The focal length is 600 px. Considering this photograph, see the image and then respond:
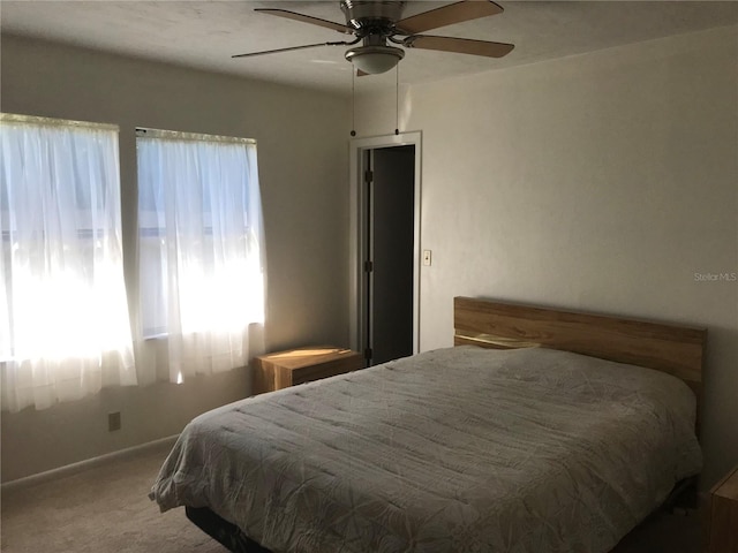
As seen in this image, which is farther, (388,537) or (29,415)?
(29,415)

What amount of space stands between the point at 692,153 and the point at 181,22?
2.66m

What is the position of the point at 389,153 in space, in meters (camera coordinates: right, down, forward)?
(0.17, -1.03, 5.08)

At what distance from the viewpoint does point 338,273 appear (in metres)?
4.97

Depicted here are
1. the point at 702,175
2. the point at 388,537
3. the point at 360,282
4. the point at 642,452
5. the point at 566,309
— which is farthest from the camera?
the point at 360,282

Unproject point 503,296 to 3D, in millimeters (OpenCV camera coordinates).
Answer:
(885, 133, 3979)

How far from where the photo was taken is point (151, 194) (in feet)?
12.3

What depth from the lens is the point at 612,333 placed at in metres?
3.38

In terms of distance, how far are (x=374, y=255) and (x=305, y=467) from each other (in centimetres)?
294

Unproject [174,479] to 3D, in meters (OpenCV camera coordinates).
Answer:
(-0.85, 0.89, 2.63)

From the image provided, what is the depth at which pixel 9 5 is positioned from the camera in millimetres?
2678

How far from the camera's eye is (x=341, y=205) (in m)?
4.94

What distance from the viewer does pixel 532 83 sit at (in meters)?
3.75

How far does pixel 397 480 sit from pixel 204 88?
9.83 feet

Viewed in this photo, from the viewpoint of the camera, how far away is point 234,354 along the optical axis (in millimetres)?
4234

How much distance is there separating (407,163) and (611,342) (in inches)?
100

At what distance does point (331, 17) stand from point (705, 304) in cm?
238

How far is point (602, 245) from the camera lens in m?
3.50

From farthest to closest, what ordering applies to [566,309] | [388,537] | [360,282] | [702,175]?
[360,282] → [566,309] → [702,175] → [388,537]

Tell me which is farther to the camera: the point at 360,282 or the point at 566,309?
the point at 360,282

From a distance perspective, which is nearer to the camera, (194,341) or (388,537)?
(388,537)

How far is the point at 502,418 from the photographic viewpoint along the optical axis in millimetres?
2656

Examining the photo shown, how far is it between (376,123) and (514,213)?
4.63 feet
